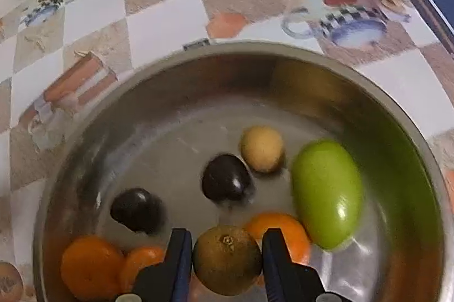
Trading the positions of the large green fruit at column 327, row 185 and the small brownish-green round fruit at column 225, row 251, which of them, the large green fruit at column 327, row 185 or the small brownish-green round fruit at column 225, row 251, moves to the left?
The large green fruit
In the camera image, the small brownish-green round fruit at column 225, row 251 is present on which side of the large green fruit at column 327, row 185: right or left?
Left
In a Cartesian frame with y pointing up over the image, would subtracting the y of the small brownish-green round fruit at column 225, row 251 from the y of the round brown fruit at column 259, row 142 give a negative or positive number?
Positive
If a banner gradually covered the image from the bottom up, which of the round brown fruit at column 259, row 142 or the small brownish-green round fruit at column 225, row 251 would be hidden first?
The small brownish-green round fruit
